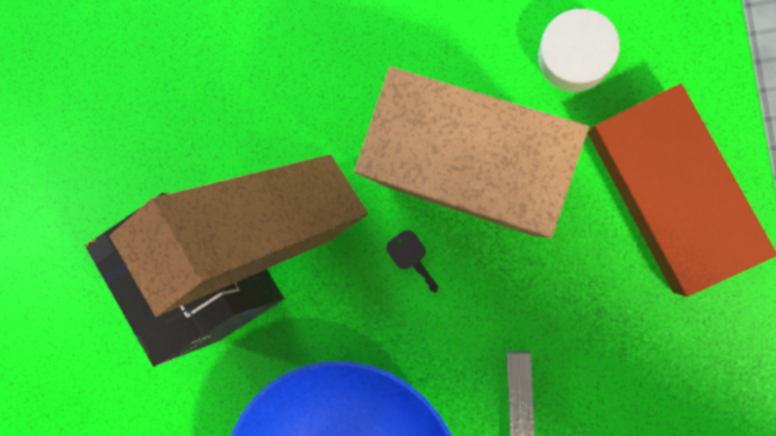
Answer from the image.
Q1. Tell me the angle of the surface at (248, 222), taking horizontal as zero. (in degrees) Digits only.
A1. 67

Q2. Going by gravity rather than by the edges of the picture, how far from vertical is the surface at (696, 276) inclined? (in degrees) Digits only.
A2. 90

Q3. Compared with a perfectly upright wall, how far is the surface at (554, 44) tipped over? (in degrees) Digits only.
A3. 90

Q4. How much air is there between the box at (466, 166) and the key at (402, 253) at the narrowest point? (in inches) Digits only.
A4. 1.0

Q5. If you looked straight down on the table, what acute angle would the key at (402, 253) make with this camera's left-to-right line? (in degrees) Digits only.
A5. 54

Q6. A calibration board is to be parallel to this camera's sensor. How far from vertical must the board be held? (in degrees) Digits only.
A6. 83

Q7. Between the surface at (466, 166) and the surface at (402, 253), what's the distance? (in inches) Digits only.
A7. 7.0

